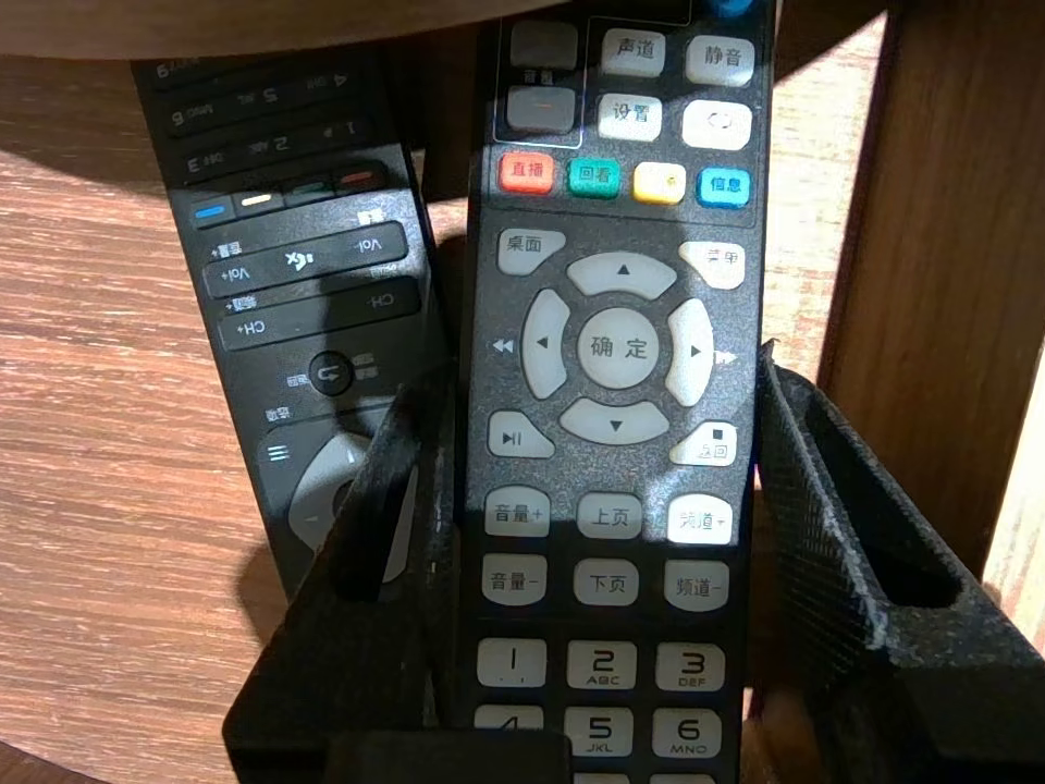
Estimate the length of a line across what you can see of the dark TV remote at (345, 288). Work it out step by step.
Physical size ≈ 4.6 cm
Opposite edges: (207, 329), (429, 265)
Apparent size = √((429 − 207)² + (329 − 265)²) = 231 px
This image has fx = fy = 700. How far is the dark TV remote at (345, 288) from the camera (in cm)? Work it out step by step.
Depth = focal length × physical size ÷ apparent size = 700 × 4.6 ÷ 231 = 13.9 cm
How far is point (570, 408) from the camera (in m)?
0.089
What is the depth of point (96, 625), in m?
0.177
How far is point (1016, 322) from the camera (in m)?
0.097
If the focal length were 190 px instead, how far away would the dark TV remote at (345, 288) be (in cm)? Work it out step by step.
Depth = focal length × physical size ÷ apparent size = 190 × 4.6 ÷ 231 = 3.8 cm
